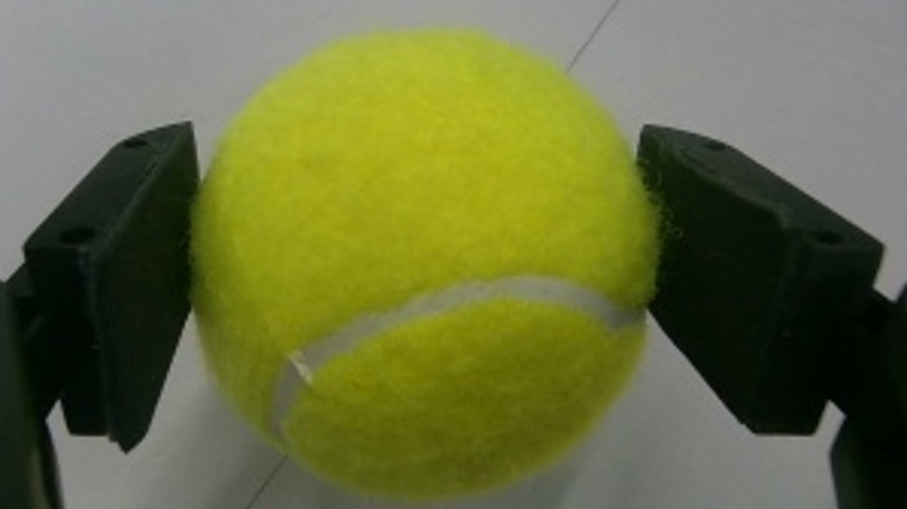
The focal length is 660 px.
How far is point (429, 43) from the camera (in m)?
0.092
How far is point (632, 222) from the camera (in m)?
0.090
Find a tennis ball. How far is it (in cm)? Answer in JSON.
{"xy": [423, 240], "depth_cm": 7.7}
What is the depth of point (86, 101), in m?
0.150
